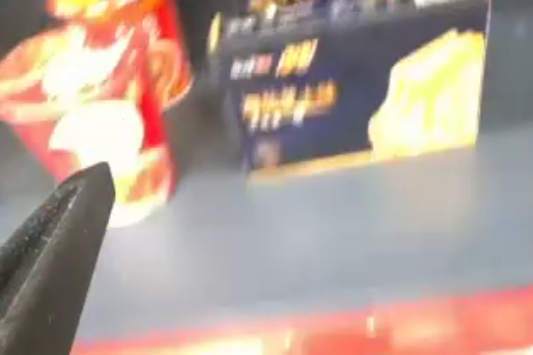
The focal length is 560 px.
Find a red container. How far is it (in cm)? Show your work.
Pixel: (68, 92)
Opposite edges: (23, 139), (159, 113)
Span in pixels = sqrt((159 - 23)^2 + (139 - 113)^2) = 138 px
Actual span: about 7.7 cm
Distance = focal length * actual span / span in pixels = 560 * 7.7 / 138 = 31.2 cm
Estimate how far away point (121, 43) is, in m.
0.32
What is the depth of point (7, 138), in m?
0.46
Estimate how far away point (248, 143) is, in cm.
35.9
